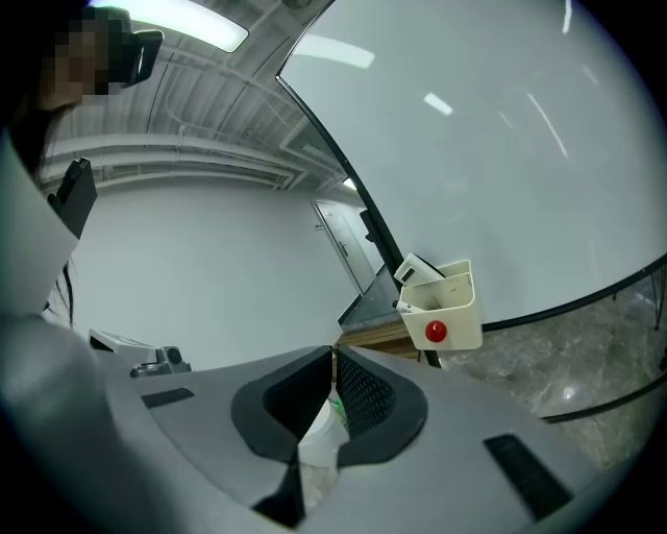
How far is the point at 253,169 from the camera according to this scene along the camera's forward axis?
184.5 centimetres

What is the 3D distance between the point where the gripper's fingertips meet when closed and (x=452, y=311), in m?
0.18

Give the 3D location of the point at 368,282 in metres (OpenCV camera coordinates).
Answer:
(0.741, 0.315, 3.317)

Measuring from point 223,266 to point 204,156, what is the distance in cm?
117.0

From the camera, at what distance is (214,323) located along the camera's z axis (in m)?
1.07

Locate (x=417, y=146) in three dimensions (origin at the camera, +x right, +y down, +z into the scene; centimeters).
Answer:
(14.4, -20.8, 21.4)

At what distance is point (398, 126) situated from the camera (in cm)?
21.7

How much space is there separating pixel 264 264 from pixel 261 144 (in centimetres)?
163.1

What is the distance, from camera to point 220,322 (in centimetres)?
111.7

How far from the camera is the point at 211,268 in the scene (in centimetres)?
122.1

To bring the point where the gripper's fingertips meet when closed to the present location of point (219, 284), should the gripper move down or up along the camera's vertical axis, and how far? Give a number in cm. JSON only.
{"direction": "down", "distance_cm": 9.8}

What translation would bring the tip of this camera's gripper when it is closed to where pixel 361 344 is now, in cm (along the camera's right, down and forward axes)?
(31.2, 80.8, 153.7)

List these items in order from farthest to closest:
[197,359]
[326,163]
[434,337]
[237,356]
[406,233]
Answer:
1. [326,163]
2. [237,356]
3. [197,359]
4. [406,233]
5. [434,337]

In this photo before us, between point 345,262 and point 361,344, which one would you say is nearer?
point 361,344

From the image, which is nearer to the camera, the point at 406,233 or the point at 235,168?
the point at 406,233

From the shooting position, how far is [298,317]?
5.695 feet

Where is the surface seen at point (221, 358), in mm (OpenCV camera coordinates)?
(-896, 726, 1002)

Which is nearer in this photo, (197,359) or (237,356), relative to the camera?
(197,359)

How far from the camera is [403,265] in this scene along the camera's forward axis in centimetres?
26.6

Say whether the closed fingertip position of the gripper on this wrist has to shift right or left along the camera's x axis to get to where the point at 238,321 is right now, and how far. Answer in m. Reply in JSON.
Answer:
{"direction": "left", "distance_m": 0.840}

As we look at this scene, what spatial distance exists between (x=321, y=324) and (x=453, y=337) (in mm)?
1889

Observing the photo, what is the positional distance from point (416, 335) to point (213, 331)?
56.39 inches

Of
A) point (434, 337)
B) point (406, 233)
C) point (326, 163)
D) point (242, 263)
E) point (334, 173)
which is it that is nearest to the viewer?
point (434, 337)

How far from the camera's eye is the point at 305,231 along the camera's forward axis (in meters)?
2.46

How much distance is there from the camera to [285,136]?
168.6cm

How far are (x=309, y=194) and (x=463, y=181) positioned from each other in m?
3.19

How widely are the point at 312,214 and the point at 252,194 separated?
44.23 inches
